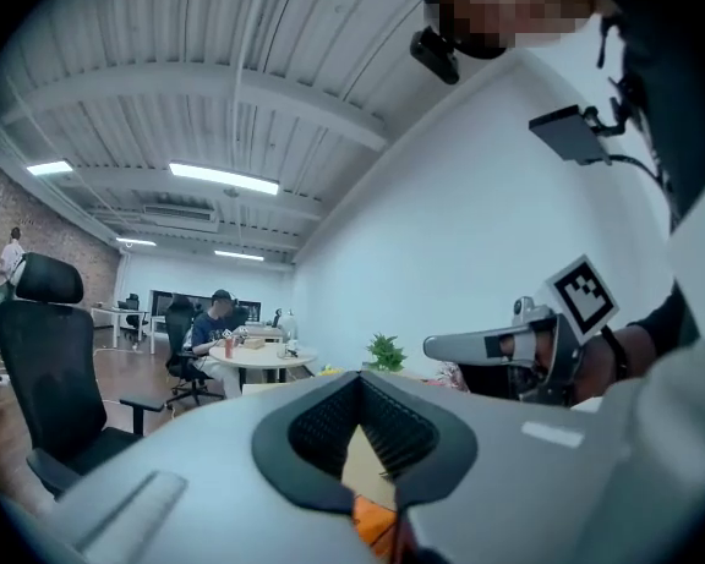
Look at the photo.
Query: Guess how far point column 354, row 197 is from the lens.
Result: 8.0 ft.
Query: Between the round table near column 253, row 357 and point column 280, row 125, how far is it?
Result: 7.8 ft.
Query: Is point column 280, row 125 in excess of 2 ft from the lens?
Result: Yes.
Query: Could you tell me how far apart point column 195, row 224 and point column 354, row 197 really are?
Result: 10.2 ft.
Query: the depth at the round table near column 253, row 357?
Result: 4.3 ft.
Query: Of point column 208, row 338 and point column 309, row 202, which sits deeper in the scene?
Result: Point column 309, row 202.
Query: Find the depth of point column 372, row 166.
Result: 6.3 ft.
